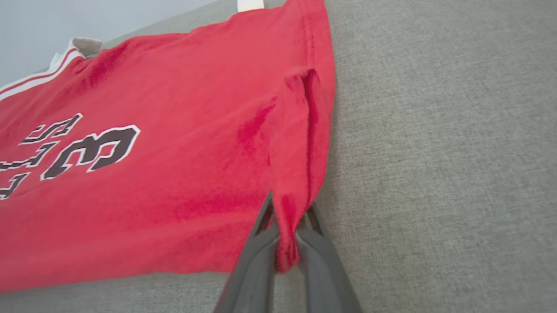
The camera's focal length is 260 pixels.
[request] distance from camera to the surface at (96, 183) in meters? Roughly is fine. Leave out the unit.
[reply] 0.17
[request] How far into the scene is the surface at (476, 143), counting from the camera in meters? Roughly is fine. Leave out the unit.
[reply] 0.12
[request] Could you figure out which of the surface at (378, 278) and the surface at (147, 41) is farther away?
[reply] surface at (147, 41)
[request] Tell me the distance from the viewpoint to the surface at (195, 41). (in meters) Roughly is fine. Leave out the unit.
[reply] 0.25
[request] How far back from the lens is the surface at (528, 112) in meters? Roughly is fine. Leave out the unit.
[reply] 0.12
